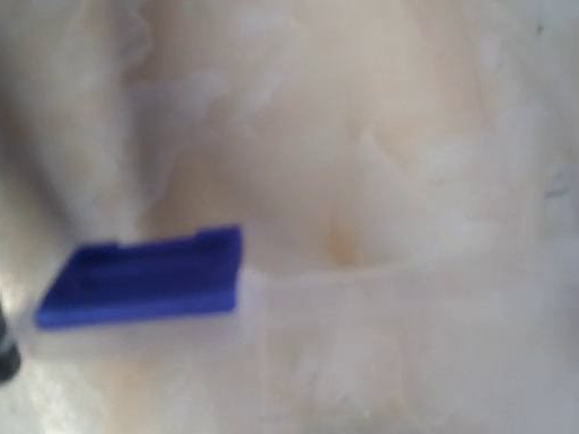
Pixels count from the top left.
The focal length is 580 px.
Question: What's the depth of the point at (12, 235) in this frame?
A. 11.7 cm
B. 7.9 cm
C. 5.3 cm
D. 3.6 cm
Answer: A.

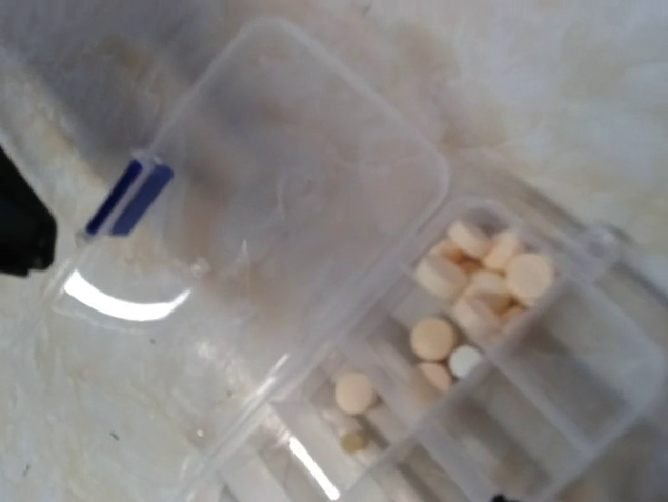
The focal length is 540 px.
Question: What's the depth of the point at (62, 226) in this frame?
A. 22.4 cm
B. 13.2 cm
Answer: A.

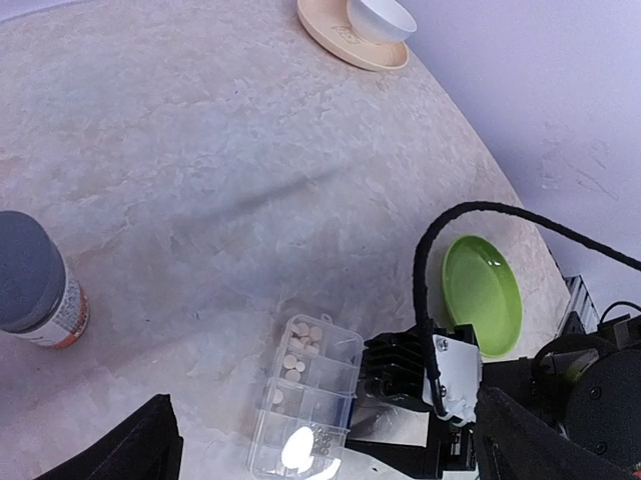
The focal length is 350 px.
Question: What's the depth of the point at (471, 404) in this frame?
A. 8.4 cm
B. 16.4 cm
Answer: B.

